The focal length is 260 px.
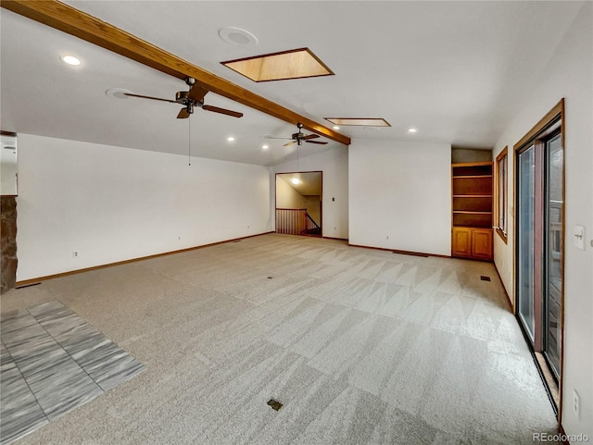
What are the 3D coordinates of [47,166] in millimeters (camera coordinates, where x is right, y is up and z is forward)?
(-4347, 988, 4523)

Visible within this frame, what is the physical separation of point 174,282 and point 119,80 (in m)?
2.99

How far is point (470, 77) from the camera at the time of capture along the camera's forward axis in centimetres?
235

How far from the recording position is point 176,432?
160 centimetres

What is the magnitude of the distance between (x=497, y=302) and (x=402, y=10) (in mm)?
3643

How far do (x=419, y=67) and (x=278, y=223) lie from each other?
7.99 metres

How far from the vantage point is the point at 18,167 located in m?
4.19

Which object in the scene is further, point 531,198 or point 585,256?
point 531,198

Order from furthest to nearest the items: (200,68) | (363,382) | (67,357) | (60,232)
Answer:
(60,232), (200,68), (67,357), (363,382)

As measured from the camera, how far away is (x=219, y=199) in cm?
764

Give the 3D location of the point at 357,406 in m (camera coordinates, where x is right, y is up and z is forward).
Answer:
(0.42, -1.27, 1.78)

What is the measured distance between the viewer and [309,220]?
37.2 ft

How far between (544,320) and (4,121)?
7.02 metres

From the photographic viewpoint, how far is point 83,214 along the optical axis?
4.98 metres

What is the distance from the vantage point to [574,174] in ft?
4.68

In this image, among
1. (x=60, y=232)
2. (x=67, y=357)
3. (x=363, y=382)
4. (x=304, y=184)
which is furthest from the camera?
(x=304, y=184)

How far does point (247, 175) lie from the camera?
853cm

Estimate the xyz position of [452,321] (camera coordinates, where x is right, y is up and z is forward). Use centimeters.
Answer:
(178, -113, 295)

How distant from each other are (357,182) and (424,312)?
4.37 meters

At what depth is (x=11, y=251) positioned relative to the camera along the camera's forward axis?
4145 mm

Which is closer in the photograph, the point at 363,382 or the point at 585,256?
the point at 585,256

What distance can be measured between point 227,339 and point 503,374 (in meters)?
2.44
